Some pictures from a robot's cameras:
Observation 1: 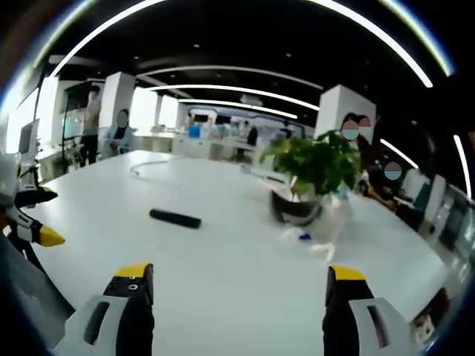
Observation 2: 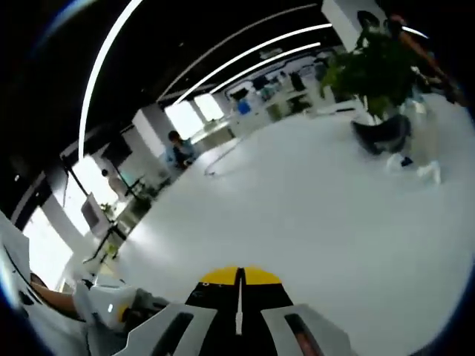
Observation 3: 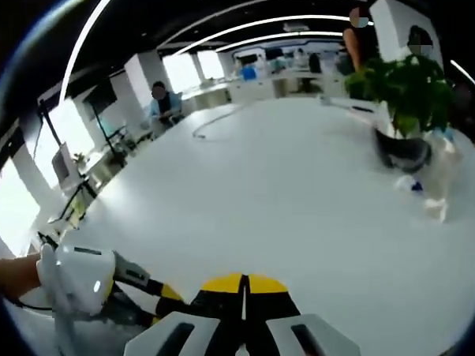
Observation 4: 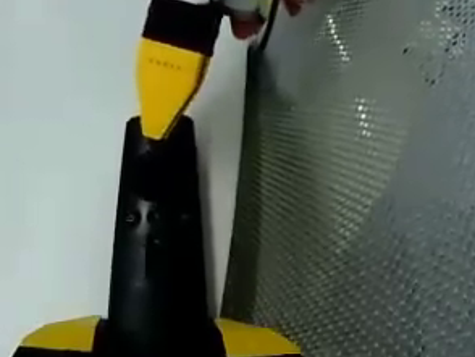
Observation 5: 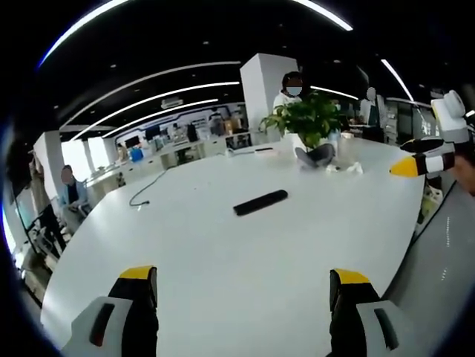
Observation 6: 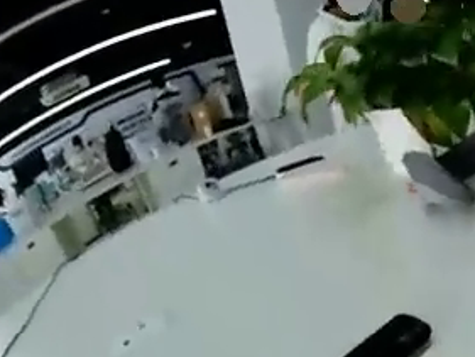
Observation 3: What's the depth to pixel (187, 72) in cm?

Around 422.9 cm.

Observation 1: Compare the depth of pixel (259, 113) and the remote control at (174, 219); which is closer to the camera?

The remote control at (174, 219).

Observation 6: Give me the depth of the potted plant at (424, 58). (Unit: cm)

Around 41.7 cm.

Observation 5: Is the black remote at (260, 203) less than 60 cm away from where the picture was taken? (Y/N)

Y.

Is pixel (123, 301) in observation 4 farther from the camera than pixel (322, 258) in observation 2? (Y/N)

N.

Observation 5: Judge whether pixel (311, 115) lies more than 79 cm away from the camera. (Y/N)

N.

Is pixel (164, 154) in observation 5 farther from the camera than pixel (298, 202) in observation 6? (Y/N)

Y.

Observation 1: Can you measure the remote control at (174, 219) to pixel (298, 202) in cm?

Around 39.6 cm.

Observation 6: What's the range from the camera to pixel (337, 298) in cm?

Around 31.9 cm.

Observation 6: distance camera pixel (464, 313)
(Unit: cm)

Around 23.0 cm.

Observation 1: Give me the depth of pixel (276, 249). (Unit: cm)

Around 35.5 cm.

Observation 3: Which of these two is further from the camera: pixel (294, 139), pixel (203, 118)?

Pixel (203, 118).

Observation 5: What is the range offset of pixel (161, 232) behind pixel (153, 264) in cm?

Around 10.2 cm.

